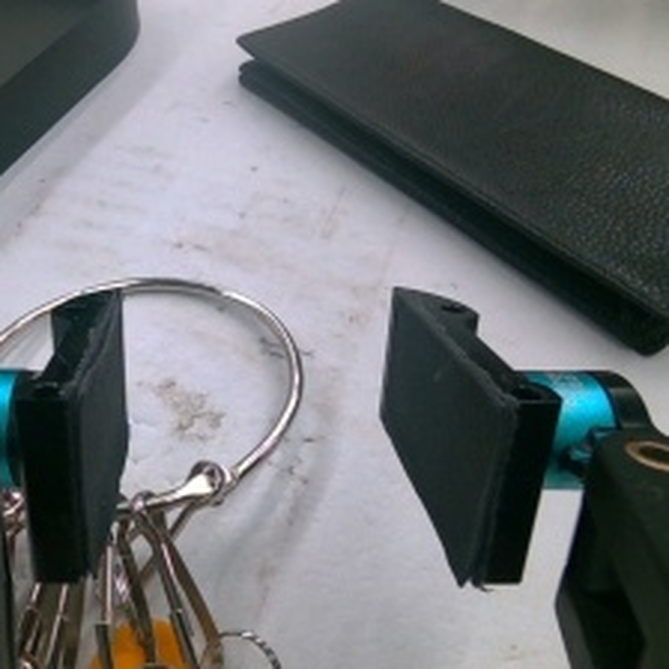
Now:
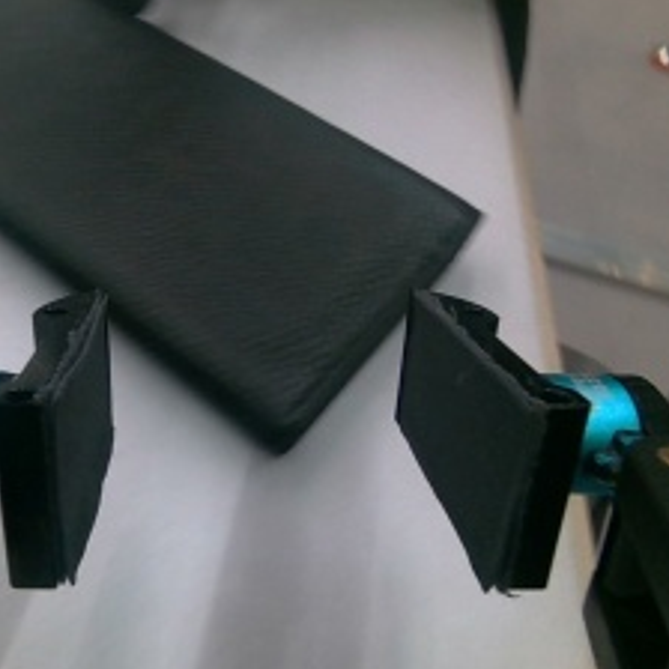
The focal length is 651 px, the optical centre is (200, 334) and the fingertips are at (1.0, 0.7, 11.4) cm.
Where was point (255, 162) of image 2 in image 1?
[616, 132]
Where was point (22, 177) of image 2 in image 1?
[425, 140]
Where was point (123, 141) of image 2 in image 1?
[501, 115]
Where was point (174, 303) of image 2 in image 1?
[562, 231]
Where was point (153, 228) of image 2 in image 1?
[536, 178]
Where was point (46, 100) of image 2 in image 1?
[433, 83]
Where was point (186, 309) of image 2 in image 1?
[573, 236]
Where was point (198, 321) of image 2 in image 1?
[584, 245]
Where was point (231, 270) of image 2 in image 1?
[606, 210]
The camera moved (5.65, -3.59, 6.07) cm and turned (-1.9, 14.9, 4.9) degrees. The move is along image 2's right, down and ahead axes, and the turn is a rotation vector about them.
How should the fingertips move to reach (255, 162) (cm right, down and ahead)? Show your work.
In image 1: (616, 132)
Lens distortion: small
Without the rotation = (616, 132) rotated by (1.9, -14.9, -4.9) degrees = (394, 108)
Shift in x = 394 - 255 = 139 px
Pixels from centre = 394 - 200 = 194 px
Depth = (focal length * move right - pixels from centre * move ahead) / shift = (651 * 5.65 - 194 * 6.07) / 139 = (3678.15 - 1177.58) / 139 = 2500.57 / 139 = 18.0 cm
Right of the camera = (x - centre x) * depth / focal length = (255 - 200) * 18.0 / 651 = 1.5 cm
Down from the camera = (y - centre y) * depth / focal length = (162 - 334) * 18.0 / 651 = -4.8 cm
Offset = (right, down, depth) - fingertips = (1.5, -4.8, 18.0) - (1.0, 0.7, 11.4) = (0.5, -5.5, 6.6) cm
If I closed now, would that point be between the fingertips? no
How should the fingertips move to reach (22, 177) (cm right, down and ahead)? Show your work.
In image 1: (425, 140)
Lens distortion: small
Without the rotation = (425, 140) rotated by (1.9, -14.9, -4.9) degrees = (232, 116)
Shift in x = 232 - 22 = 210 px
Pixels from centre = 232 - 200 = 32 px
Depth = (focal length * move right - pixels from centre * move ahead) / shift = (651 * 5.65 - 32 * 6.07) / 210 = (3678.15 - 194.24) / 210 = 3483.91 / 210 = 16.6 cm
Right of the camera = (x - centre x) * depth / focal length = (22 - 200) * 16.6 / 651 = -4.5 cm
Down from the camera = (y - centre y) * depth / focal length = (177 - 334) * 16.6 / 651 = -4.0 cm
Offset = (right, down, depth) - fingertips = (-4.5, -4.0, 16.6) - (1.0, 0.7, 11.4) = (-5.5, -4.7, 5.2) cm
If I closed now, would that point be between the fingertips? no
